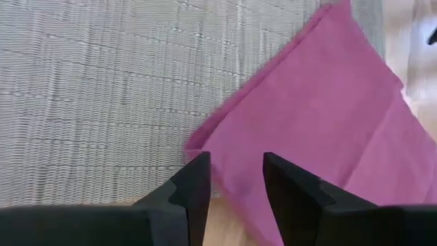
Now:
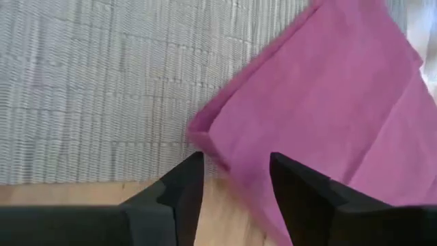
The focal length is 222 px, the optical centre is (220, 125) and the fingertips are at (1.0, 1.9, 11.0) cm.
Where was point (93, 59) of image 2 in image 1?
[100, 94]
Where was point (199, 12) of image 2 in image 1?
[192, 50]
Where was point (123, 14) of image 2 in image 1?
[126, 55]
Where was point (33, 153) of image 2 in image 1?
[45, 178]
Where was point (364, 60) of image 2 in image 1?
[347, 86]
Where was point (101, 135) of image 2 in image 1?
[104, 161]
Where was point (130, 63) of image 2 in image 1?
[131, 97]
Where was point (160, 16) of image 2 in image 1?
[158, 56]
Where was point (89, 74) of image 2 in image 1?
[96, 107]
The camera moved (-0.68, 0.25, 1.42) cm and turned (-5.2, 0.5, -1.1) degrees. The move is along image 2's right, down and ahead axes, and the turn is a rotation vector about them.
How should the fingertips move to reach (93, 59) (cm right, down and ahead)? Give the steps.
Same point in image 1: (100, 94)
Lens distortion: small
Without the rotation = (100, 94) rotated by (5.2, -0.5, 1.1) degrees = (96, 71)
Parallax in y = 71 - 59 = 12 px
Pixels from centre = 71 - 125 = -54 px
Depth = (focal length × move down - pixels from centre × move ahead) / parallax = (222 × 0.25 - (-54) × 1.42) / 12 = (55.5 - (-76.68)) / 12 = 132.18 / 12 = 11.0 cm
Right of the camera = (x - centre x) × depth / focal length = (93 - 220) × 11.0 / 222 = -6.3 cm
Down from the camera = (y - centre y) × depth / focal length = (59 - 125) × 11.0 / 222 = -3.3 cm
From the fingertips = (right, down, depth) - fingertips = (-6.3, -3.3, 11.0) - (1.0, 1.9, 11.0) = (-7.3, -5.2, 0.0) cm
Would the fingertips close on that exact spot? no
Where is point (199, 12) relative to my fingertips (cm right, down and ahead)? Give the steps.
Same point in image 1: (192, 50)
Lens distortion: small, but there's too little parallax to triangulate reliably
Depth ≈ 12.9 cm
Right of the camera = (x - centre x) × depth / focal length = (199 - 220) × 12.9 / 222 = -1.2 cm
Down from the camera = (y - centre y) × depth / focal length = (12 - 125) × 12.9 / 222 = -6.6 cm
From the fingertips = (right, down, depth) - fingertips = (-1.2, -6.6, 12.9) - (1.0, 1.9, 11.0) = (-2.2, -8.5, 1.9) cm
Would the fingertips close on that exact spot? no
